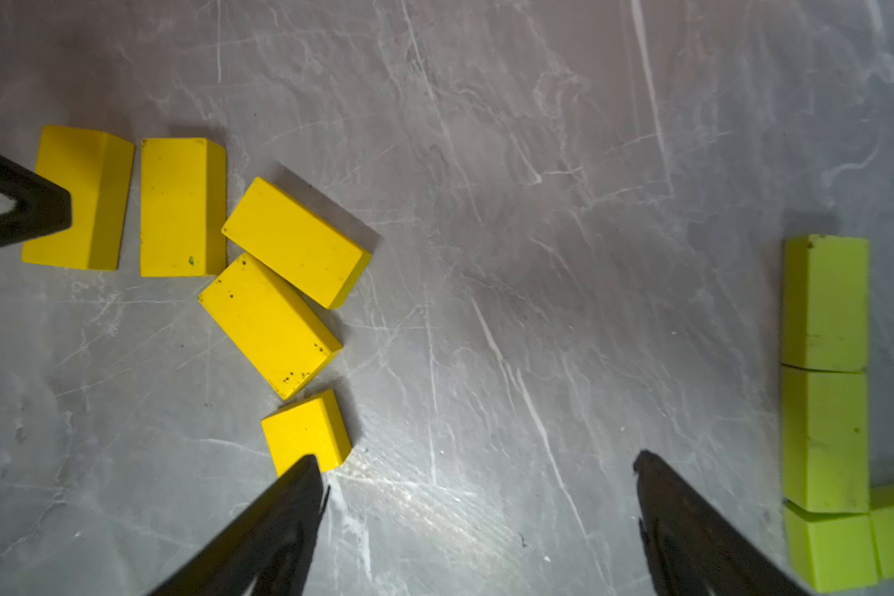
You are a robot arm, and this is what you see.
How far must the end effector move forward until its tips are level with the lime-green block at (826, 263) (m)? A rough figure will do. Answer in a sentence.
Ignoring sideways offset, the lime-green block at (826, 263) is ahead of the fingertips along the gripper's pointing direction by 0.09 m.
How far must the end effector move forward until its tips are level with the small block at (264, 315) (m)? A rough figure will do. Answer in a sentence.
Ignoring sideways offset, the small block at (264, 315) is ahead of the fingertips along the gripper's pointing direction by 0.07 m.
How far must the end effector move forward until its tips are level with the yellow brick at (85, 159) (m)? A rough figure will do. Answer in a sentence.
Ignoring sideways offset, the yellow brick at (85, 159) is ahead of the fingertips along the gripper's pointing direction by 0.11 m.
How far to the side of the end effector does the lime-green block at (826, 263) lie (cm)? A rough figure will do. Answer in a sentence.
For the fingers to line up with the lime-green block at (826, 263), the hand should shift 17 cm right.
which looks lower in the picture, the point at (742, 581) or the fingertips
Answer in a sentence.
The point at (742, 581) is lower in the picture.
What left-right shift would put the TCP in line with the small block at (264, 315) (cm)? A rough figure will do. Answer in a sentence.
To line the gripper up with the small block at (264, 315), it needs to move 10 cm left.
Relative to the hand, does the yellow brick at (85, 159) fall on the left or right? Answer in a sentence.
Aligning the TCP with the yellow brick at (85, 159) requires a shift to the left.
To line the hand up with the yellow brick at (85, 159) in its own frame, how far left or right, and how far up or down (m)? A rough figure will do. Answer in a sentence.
The in-plane displacement from the gripper axis to the yellow brick at (85, 159) amounts to 0.19 m left and 0.06 m up.
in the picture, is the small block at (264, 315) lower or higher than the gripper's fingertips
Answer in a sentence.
The small block at (264, 315) is higher in the picture.
